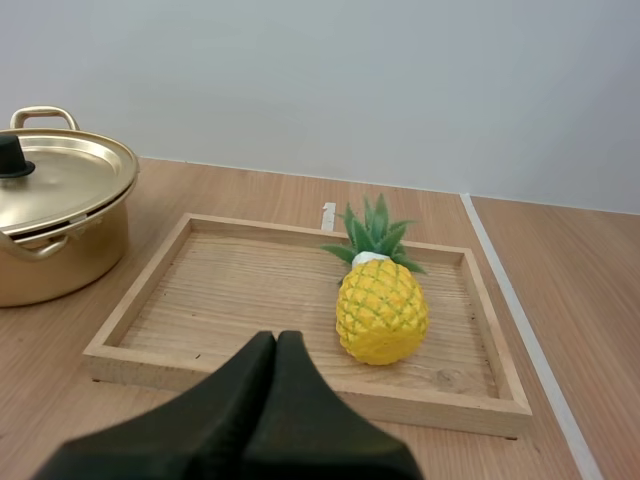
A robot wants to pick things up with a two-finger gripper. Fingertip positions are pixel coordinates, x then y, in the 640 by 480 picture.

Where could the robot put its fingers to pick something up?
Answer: [[320, 301], [442, 334]]

